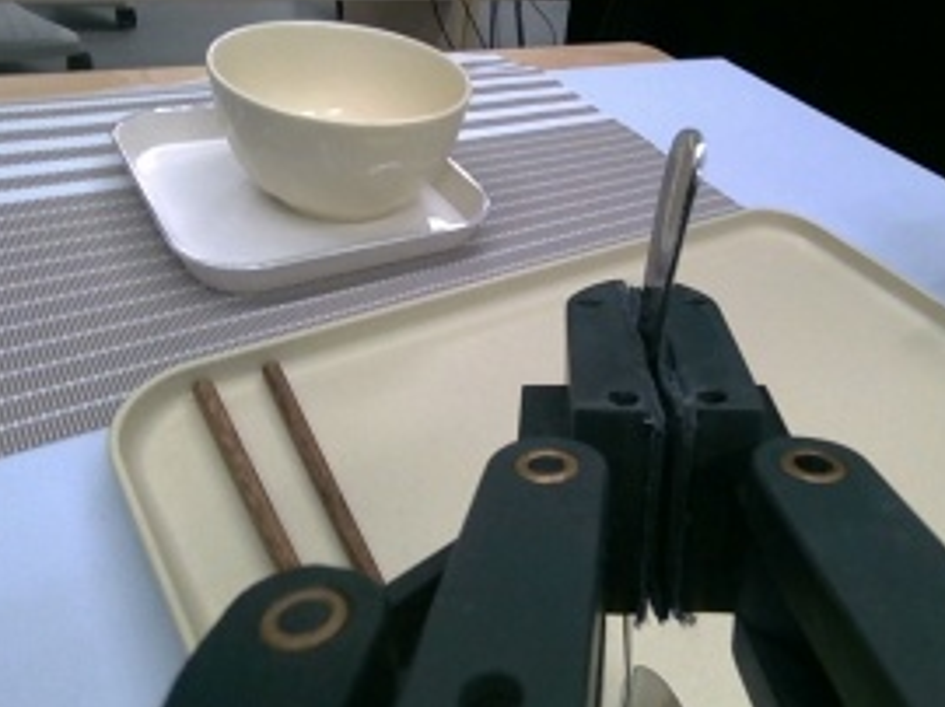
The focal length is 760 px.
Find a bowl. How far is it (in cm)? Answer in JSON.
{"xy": [341, 99], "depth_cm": 40.8}
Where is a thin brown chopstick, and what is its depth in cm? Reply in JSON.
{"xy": [295, 421], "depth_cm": 25.9}
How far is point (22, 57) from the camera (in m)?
1.63
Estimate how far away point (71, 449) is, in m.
0.24
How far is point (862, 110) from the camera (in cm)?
133.9
